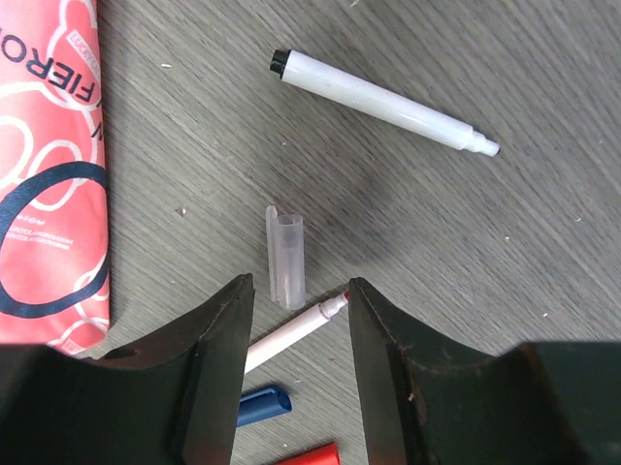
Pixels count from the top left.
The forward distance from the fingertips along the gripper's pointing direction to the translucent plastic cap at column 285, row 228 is 2.0cm.
